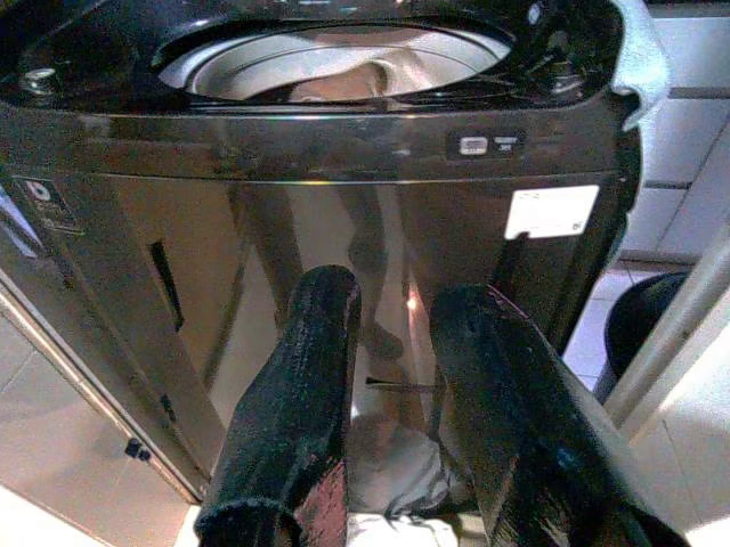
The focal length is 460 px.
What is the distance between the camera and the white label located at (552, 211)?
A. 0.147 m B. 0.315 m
B
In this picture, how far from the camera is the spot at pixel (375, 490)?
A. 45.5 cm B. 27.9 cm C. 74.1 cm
C
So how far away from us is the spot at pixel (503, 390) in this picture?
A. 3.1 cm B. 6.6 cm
B
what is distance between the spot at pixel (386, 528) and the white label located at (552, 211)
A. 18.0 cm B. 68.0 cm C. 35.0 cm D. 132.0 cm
B
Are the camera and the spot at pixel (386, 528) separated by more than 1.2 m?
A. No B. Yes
A
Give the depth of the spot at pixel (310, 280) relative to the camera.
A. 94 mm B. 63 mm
A
